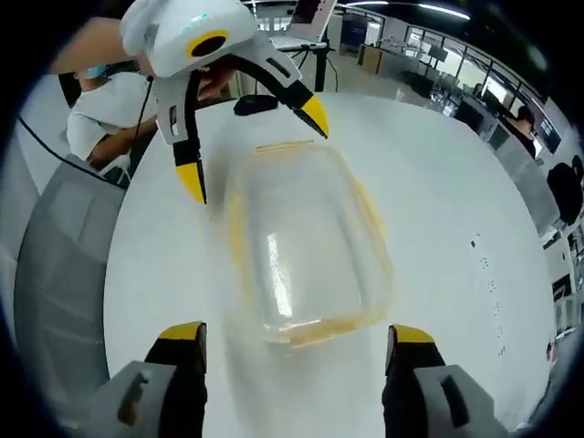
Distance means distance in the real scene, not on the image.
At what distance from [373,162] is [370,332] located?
0.25 meters

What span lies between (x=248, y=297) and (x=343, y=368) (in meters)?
0.12

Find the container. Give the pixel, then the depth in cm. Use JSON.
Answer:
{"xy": [306, 242], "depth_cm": 21.5}

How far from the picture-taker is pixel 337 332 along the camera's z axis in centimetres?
16.9

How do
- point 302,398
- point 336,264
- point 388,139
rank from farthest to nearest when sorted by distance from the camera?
point 388,139 > point 336,264 > point 302,398

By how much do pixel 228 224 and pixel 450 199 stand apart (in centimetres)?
36.3

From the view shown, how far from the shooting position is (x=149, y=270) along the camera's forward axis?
0.19 m

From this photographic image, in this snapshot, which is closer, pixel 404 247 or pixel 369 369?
pixel 369 369

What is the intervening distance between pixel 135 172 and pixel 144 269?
0.784ft

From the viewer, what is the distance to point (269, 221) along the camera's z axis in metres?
0.23

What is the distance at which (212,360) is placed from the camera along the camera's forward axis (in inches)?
5.97

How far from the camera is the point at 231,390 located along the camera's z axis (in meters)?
0.14

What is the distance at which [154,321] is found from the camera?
164 millimetres

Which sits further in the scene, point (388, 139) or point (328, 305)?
point (388, 139)

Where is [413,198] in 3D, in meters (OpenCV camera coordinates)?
(0.184, -0.055, 0.251)

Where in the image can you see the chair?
(55,274)

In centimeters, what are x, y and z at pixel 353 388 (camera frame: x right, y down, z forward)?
(6.0, 15.5, 14.0)

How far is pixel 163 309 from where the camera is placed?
0.566ft

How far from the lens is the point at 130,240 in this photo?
0.698ft
